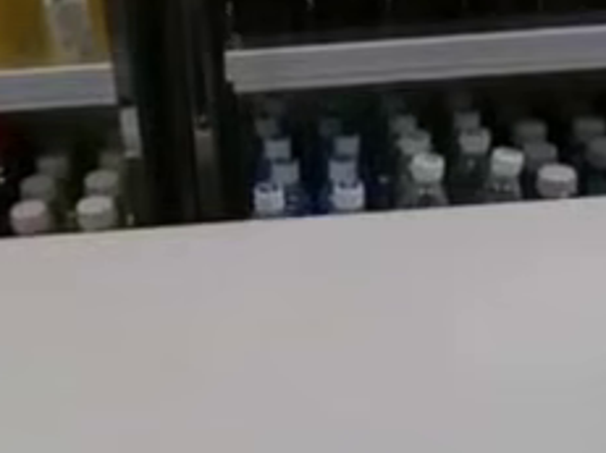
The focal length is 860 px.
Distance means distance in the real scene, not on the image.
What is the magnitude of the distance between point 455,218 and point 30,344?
0.566 feet

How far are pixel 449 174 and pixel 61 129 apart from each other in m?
0.46

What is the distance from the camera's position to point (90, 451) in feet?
0.77

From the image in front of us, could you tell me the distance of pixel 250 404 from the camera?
0.829 feet

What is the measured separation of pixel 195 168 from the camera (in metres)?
0.80

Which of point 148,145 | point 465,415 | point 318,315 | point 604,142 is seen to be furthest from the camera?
point 604,142

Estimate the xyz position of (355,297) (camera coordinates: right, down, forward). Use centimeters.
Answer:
(1.8, 2.5, 30.4)

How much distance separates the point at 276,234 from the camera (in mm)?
342

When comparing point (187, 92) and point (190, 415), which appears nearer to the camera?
point (190, 415)

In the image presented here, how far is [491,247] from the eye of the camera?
0.33 metres

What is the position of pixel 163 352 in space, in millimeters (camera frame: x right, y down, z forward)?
(-45, 41, 275)

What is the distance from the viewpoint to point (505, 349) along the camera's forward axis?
27.6 centimetres

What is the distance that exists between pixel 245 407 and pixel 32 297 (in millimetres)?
99

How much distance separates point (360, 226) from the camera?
0.35 meters

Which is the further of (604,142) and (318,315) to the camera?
(604,142)

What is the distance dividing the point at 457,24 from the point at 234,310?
60.4 centimetres

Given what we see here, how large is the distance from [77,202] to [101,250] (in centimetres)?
63.6

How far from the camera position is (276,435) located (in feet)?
0.79

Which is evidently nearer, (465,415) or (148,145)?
(465,415)

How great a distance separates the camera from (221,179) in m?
0.82

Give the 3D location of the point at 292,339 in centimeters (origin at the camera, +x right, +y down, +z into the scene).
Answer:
(-0.4, 3.7, 28.2)

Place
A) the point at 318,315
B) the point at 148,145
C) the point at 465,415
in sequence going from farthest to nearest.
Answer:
the point at 148,145 → the point at 318,315 → the point at 465,415

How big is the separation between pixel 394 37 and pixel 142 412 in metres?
0.63
